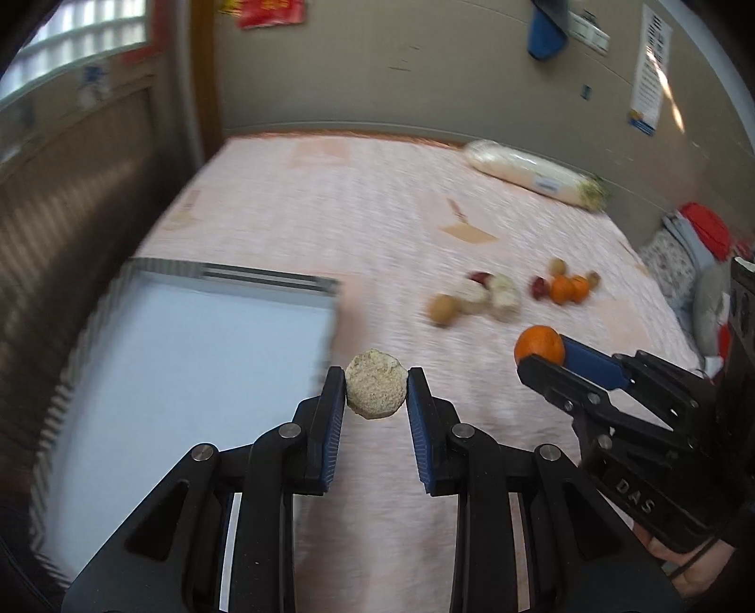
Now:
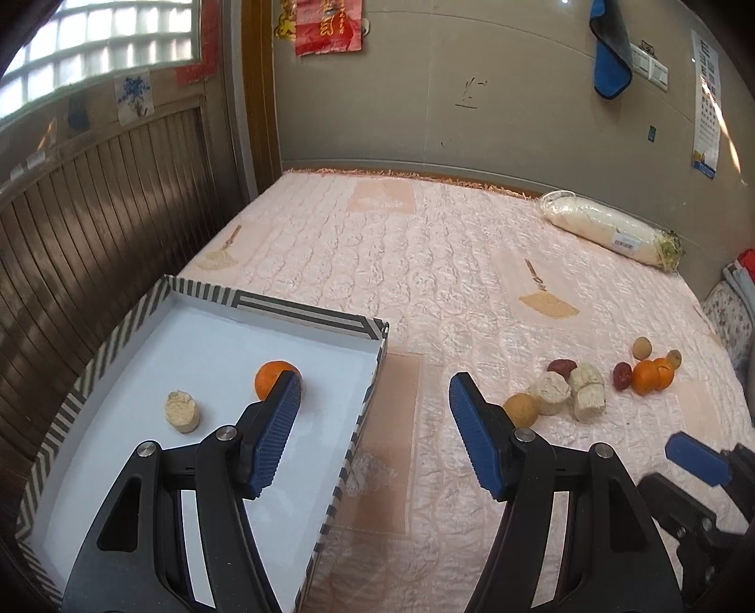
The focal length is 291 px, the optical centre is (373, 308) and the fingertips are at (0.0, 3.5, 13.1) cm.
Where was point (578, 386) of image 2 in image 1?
[494, 290]
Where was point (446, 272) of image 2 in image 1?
[378, 211]
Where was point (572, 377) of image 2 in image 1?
[488, 283]
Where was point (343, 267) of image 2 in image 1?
[289, 213]
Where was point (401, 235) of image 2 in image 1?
[338, 185]
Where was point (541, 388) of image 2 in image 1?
[461, 291]
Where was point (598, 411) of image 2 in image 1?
[514, 310]
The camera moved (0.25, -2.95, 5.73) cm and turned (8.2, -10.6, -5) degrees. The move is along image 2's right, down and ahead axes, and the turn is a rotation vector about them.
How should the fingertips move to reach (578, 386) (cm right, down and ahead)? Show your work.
In image 1: (494, 290)
Lens distortion: too large to triangulate
Depth ≈ 17.8 cm
Right of the camera ≈ 15.9 cm
Down from the camera ≈ 6.1 cm
From the fingertips = (right, down, depth) − fingertips = (15.9, 6.1, 17.8) − (0.0, 3.5, 13.1) = (15.9, 2.6, 4.7) cm
Would the fingertips close on that exact spot? no
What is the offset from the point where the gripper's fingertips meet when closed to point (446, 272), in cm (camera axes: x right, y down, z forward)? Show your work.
In image 1: (378, 211)
Lens distortion: too large to triangulate
Depth ≈ 30.1 cm
Right of the camera ≈ 7.7 cm
Down from the camera ≈ -3.8 cm
From the fingertips = (right, down, depth) − fingertips = (7.7, -3.8, 30.1) − (0.0, 3.5, 13.1) = (7.7, -7.3, 17.0) cm
Would the fingertips close on that exact spot? no
